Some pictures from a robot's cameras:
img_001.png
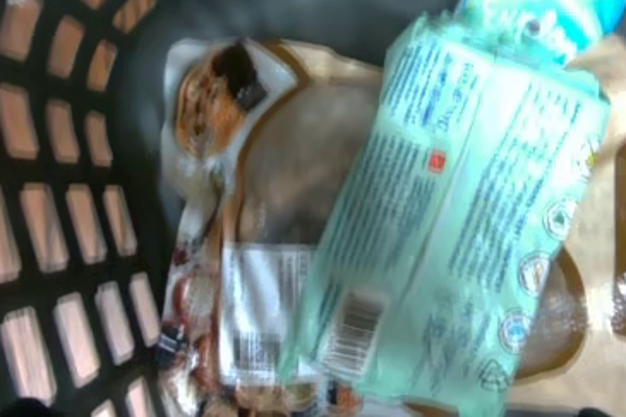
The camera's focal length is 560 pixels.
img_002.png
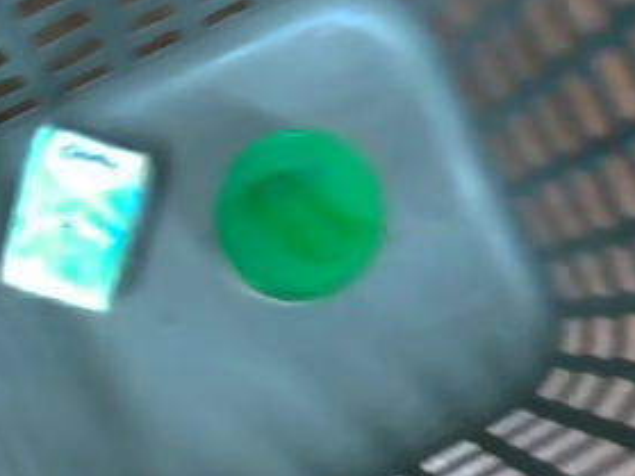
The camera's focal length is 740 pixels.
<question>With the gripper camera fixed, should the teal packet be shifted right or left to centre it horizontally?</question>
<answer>Right</answer>
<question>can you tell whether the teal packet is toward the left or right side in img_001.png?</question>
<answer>Right</answer>
